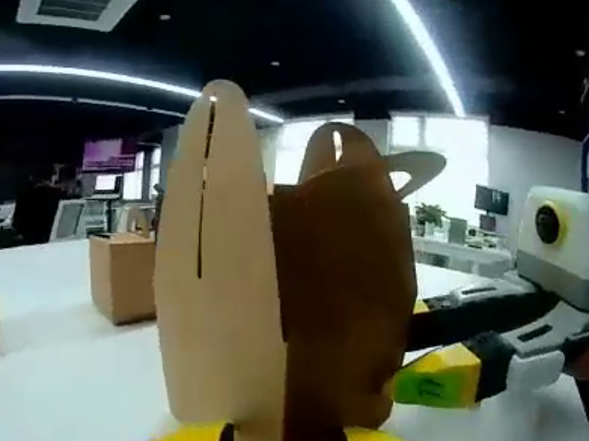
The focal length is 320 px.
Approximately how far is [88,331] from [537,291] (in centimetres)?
37.9

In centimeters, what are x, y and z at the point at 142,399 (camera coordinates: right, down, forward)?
(-9.9, 11.2, 16.4)

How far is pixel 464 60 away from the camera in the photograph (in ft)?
9.493

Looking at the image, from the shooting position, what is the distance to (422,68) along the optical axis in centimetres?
343.2

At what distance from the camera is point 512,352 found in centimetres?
11.4

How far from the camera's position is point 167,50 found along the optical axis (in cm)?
328.6

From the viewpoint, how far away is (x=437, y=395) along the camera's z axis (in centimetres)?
11.3

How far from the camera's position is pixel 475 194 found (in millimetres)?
3735

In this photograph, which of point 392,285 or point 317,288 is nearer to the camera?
point 317,288

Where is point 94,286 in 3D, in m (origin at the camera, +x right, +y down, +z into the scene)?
(-0.236, 0.069, 0.316)

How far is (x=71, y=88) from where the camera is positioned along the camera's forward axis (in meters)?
3.628

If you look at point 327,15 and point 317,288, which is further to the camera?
point 327,15

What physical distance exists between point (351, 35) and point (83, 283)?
11.455 ft

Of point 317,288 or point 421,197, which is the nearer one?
point 317,288

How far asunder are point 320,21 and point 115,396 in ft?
11.364

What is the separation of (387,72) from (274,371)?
4329 millimetres

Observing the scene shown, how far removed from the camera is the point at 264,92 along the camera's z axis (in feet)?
15.676
